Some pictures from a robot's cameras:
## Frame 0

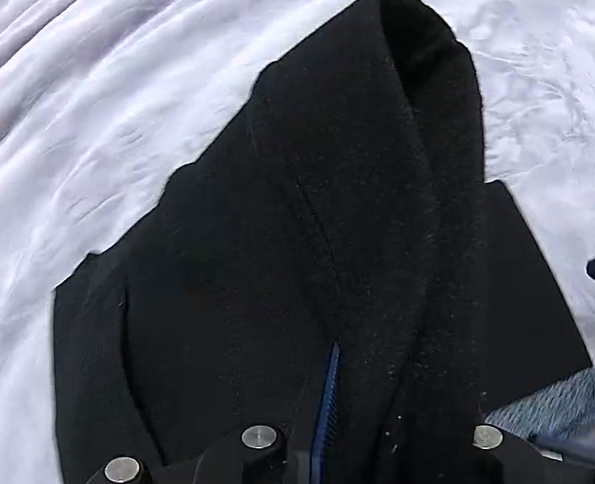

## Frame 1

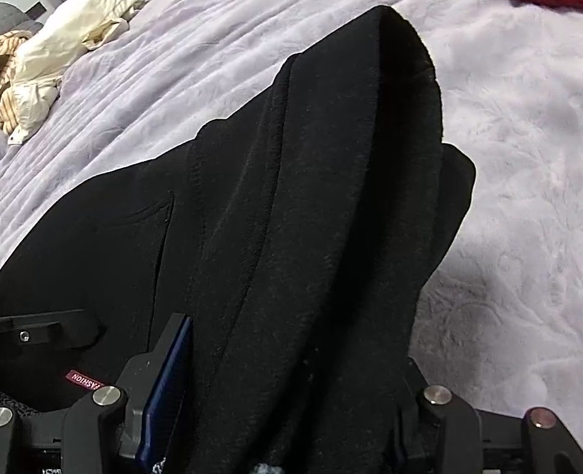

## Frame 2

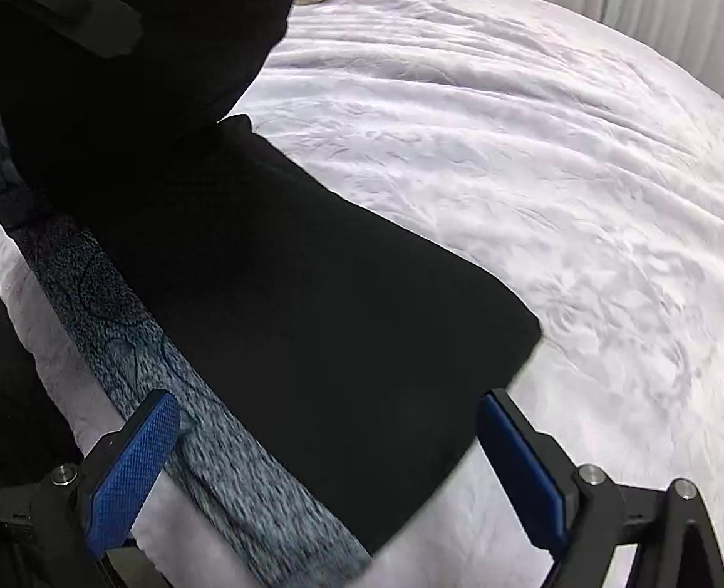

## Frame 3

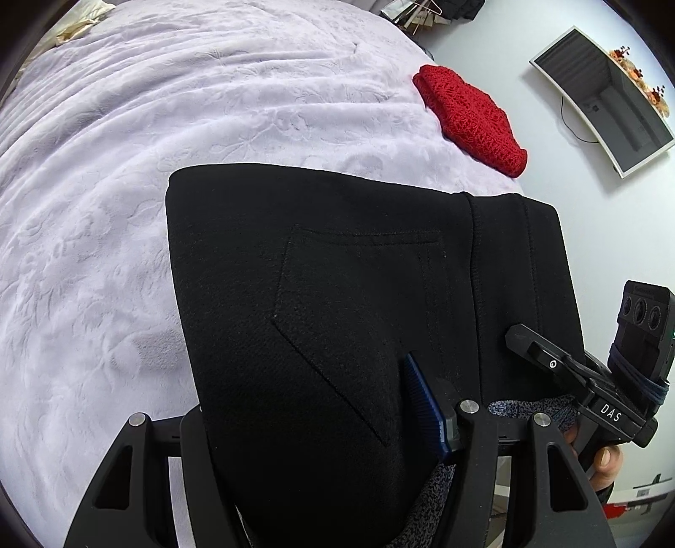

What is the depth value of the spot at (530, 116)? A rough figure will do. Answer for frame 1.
198 mm
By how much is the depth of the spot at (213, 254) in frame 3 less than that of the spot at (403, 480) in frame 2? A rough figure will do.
73 mm
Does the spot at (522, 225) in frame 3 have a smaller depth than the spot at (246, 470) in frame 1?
no
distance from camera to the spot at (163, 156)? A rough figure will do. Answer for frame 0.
337 mm
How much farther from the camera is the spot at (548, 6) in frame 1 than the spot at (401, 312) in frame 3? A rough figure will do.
110 mm
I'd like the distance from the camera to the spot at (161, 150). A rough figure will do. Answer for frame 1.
368 mm
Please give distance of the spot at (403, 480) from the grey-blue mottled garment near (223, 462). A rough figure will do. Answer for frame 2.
80 mm
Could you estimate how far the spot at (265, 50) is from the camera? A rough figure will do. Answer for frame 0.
361 mm
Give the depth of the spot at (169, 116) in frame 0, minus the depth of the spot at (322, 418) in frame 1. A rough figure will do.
270 mm
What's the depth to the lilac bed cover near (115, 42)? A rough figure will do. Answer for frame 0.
383 mm
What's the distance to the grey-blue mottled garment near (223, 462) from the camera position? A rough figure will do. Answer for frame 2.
151 mm
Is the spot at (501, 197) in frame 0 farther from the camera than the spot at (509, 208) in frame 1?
yes
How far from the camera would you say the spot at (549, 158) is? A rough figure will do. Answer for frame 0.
315 mm
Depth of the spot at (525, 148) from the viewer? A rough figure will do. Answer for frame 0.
319 mm
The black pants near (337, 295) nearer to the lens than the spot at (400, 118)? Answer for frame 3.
yes
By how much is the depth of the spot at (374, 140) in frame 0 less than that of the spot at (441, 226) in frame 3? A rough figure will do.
25 mm
